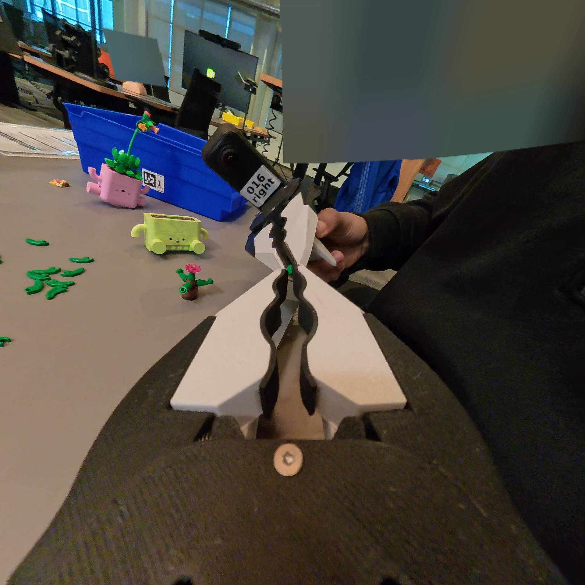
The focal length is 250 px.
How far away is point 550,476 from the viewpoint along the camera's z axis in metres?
0.113

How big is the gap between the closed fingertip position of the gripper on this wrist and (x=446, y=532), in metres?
0.127

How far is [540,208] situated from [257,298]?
21.2 centimetres

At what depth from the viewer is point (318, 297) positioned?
0.347 feet

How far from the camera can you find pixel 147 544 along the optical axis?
0.131 ft

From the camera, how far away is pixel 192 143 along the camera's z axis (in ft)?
1.894

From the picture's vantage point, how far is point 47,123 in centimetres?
298.6

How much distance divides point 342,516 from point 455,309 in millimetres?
210

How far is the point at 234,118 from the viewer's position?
366.0 centimetres

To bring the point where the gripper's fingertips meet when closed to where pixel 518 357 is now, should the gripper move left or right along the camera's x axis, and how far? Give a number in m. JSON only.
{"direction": "right", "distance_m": 0.140}

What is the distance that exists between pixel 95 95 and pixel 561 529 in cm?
286.7

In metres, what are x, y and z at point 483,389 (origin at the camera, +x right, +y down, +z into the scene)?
(0.121, 0.061, 0.155)

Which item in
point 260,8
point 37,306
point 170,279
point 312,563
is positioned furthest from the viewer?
point 260,8

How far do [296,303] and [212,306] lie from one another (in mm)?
108

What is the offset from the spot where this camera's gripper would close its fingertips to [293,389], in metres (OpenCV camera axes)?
(0.001, 0.100, 0.064)

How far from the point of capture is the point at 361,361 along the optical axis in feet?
0.252

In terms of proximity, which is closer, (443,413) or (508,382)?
(443,413)

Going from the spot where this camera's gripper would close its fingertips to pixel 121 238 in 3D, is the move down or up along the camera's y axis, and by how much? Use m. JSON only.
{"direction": "up", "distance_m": 0.055}

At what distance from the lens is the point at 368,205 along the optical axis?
1911mm

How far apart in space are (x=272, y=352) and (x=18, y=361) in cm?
19.4

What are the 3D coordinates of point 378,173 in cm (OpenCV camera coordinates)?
(68.2, -94.0, 194.5)

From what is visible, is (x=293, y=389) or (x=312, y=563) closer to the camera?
(x=312, y=563)

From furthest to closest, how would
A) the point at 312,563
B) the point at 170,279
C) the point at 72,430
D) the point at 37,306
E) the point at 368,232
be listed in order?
the point at 368,232 > the point at 170,279 > the point at 37,306 > the point at 72,430 > the point at 312,563

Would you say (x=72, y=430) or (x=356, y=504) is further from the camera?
(x=72, y=430)

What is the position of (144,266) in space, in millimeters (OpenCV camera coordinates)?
(-172, -30, 285)

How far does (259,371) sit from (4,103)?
209.25 inches

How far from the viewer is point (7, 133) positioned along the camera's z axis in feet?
1.601
